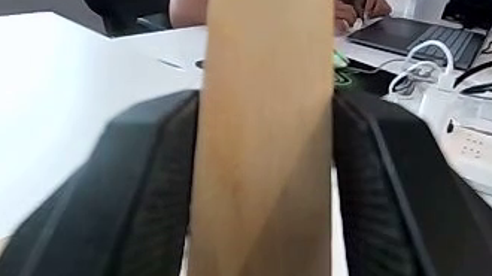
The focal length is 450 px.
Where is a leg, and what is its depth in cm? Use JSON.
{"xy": [269, 158], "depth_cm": 8.8}
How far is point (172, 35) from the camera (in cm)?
82.1
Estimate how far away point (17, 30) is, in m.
0.716
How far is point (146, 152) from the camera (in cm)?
6.8
